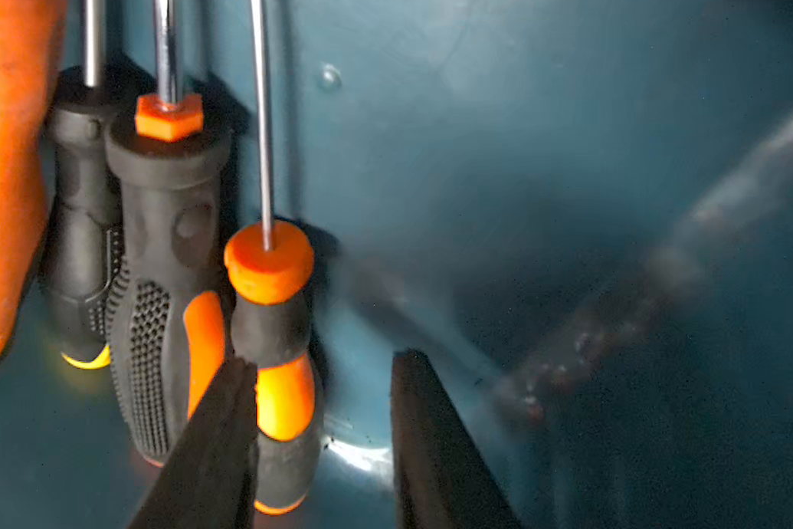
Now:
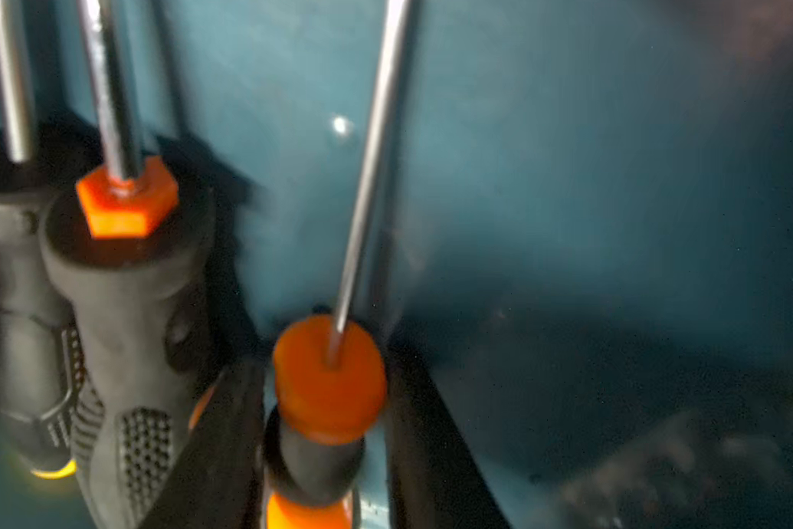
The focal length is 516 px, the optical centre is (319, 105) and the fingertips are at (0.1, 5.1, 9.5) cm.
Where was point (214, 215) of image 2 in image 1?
[230, 143]
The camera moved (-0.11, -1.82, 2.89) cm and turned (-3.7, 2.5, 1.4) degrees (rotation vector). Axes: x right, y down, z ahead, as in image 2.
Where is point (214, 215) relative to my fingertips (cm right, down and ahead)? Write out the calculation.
Same point in image 1: (230, 143)
Lens distortion: small
Without the rotation = (230, 143) rotated by (3.7, -2.5, -1.4) degrees = (207, 112)
Shift in y = 112 - 215 = -103 px
Pixels from centre = 112 - 105 = 7 px
Depth = (focal length * move down - pixels from centre * move ahead) / shift = (516 * (-1.82) - 7 * 2.89) / (-103) = (-939.12 - 20.23) / (-103) = -959.35 / (-103) = 9.3 cm
Right of the camera ~ -1.9 cm
Down from the camera ~ 1.8 cm
Offset = (right, down, depth) - fingertips = (-1.9, 1.8, 9.3) - (0.1, 5.1, 9.5) = (-2.0, -3.3, -0.2) cm
Is that point where the fingertips would close? no
